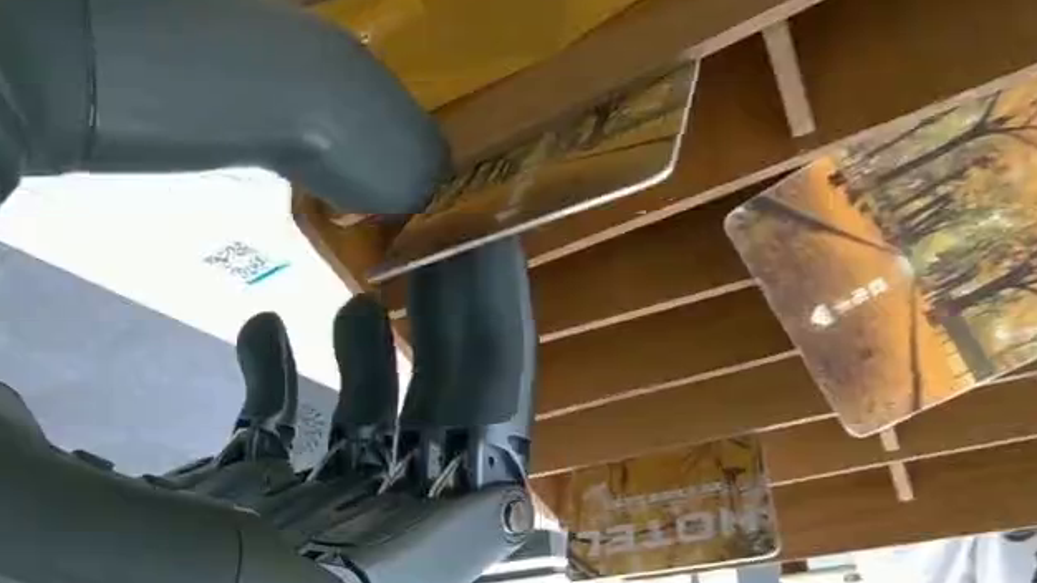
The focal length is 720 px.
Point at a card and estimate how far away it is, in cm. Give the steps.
Location: (946, 247)
Endpoints: (926, 117), (1036, 357)
Apparent size = sqrt((1036 - 926)^2 + (357 - 117)^2) = 264 px
Actual size ≈ 4.9 cm
Distance from the camera = focal length * actual size / apparent size = 720 * 4.9 / 264 = 13.4 cm
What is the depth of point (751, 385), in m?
0.191
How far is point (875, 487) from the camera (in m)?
0.214
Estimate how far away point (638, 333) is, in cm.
18.9
